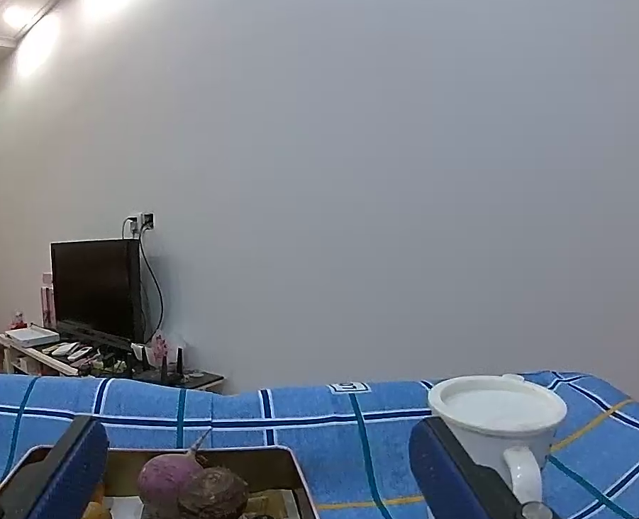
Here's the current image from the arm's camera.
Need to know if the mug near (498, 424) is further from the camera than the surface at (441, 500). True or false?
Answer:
True
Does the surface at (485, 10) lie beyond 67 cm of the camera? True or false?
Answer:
True
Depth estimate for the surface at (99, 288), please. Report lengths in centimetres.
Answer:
The distance between the lens and the surface at (99, 288) is 180.9 cm.
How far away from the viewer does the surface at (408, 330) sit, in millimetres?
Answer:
The camera is separated from the surface at (408, 330) by 1259 mm.
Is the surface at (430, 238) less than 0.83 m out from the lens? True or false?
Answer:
False
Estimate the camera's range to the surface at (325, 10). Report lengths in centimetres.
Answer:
The surface at (325, 10) appears at a camera distance of 136.7 cm.
